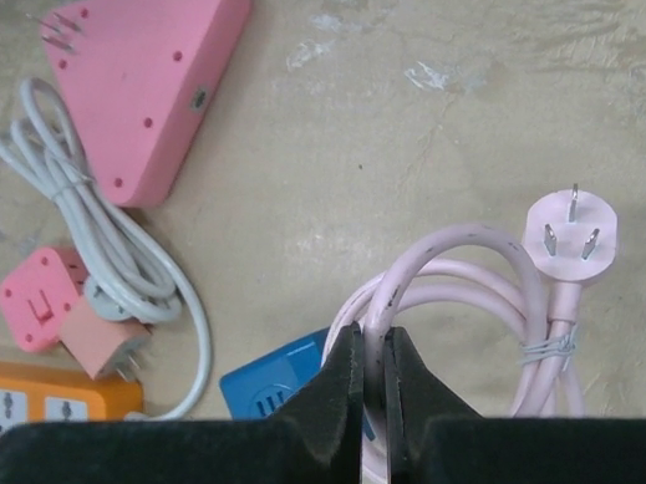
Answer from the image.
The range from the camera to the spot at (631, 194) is 25.0cm.
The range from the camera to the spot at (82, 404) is 34.5cm.
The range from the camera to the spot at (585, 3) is 26.0cm.
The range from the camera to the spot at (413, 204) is 29.5cm.
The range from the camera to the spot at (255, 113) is 33.5cm.
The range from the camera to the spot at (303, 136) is 32.3cm.
